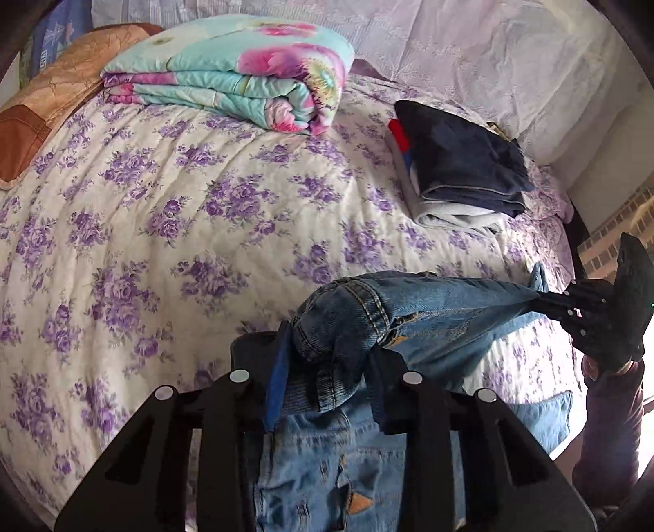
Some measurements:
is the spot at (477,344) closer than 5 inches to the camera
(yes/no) No
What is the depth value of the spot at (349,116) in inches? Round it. 18 inches
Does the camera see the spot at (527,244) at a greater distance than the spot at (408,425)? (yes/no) Yes
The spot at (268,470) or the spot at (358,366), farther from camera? The spot at (268,470)
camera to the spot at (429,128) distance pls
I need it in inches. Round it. 13 inches
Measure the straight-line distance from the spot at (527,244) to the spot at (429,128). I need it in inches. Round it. 18 inches
